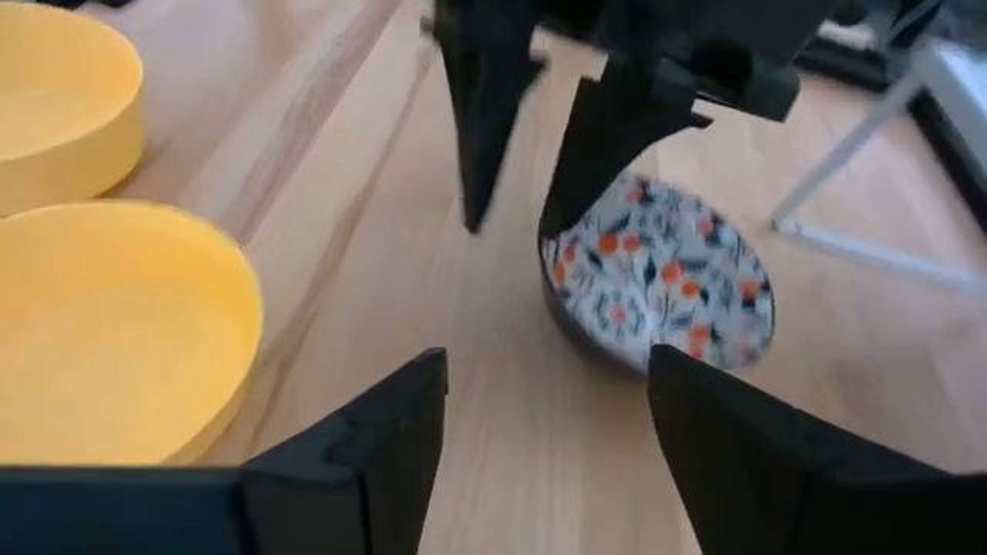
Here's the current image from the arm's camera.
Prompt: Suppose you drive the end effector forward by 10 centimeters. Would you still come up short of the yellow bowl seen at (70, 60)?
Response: yes

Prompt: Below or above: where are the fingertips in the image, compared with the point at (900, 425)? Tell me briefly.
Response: The fingertips appear above the point at (900, 425) in the image.

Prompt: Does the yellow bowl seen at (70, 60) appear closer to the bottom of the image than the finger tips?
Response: No.

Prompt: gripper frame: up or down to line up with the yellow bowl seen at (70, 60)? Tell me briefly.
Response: Move up.

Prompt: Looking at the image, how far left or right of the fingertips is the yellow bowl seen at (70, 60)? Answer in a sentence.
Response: The off-center distance of the yellow bowl seen at (70, 60) from the gripper centerline is 23.9 centimeters left.

